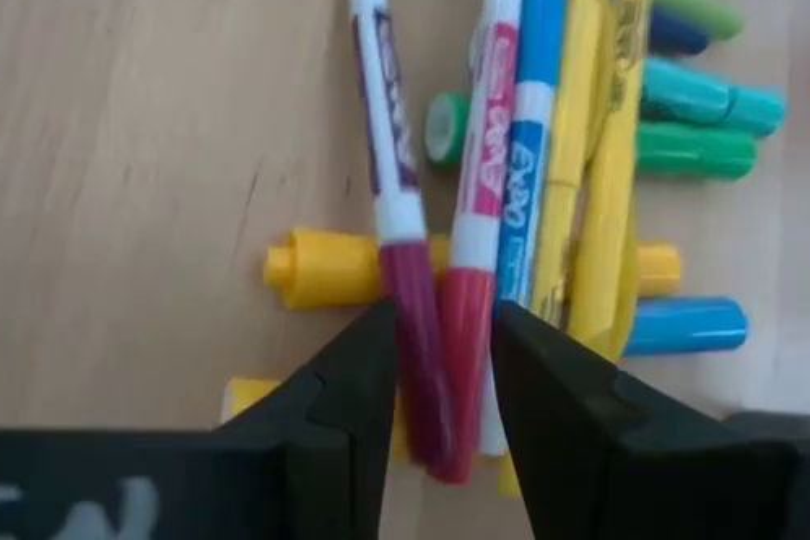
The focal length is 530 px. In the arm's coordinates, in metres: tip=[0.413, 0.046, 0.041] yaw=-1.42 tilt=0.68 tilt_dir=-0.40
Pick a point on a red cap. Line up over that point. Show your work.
Red cap: pixel (465, 337)
Where the gripper would land: (432, 339)
Gap right in the picture ≈ 0.008 m
Gap up in the picture ≈ 0.001 m
Picture right, in the arm's axes = (cos(yaw), sin(yaw)) = (cos(-1.42), sin(-1.42)) = (0.150, -0.989)
Picture up, in the arm's axes = (-sin(yaw), cos(yaw)) = (0.989, 0.150)
Move = gap right × picture right + gap up × picture up = 0.008 × (0.150, -0.989) + 0.001 × (0.989, 0.150) = (0.002, -0.008) m
Goal = tip + move = (0.413, 0.046) + (0.002, -0.008) = (0.415, 0.038) m
Length of the move = √(0.002² + (-0.008)²) = 0.008 m
Lined up already (within 0.02 m)? 0.008 < 0.02, so yes
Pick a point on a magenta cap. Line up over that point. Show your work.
Magenta cap: pixel (410, 345)
Where the gripper would land: (432, 339)
Gap right in the picture ≈ -0.004 m
Gap up in the picture ≈ -0.001 m
Picture right, in the arm's axes = (cos(yaw), sin(yaw)) = (cos(-1.42), sin(-1.42)) = (0.150, -0.989)
Picture up, in the arm's axes = (-sin(yaw), cos(yaw)) = (0.989, 0.150)
Move = gap right × picture right + gap up × picture up = -0.004 × (0.150, -0.989) + (-0.001) × (0.989, 0.150) = (-0.002, 0.004) m
Goal = tip + move = (0.413, 0.046) + (-0.002, 0.004) = (0.411, 0.050) m
Length of the move = √((-0.002)² + 0.004²) = 0.004 m
Lined up already (within 0.02 m)? 0.004 < 0.02, so yes
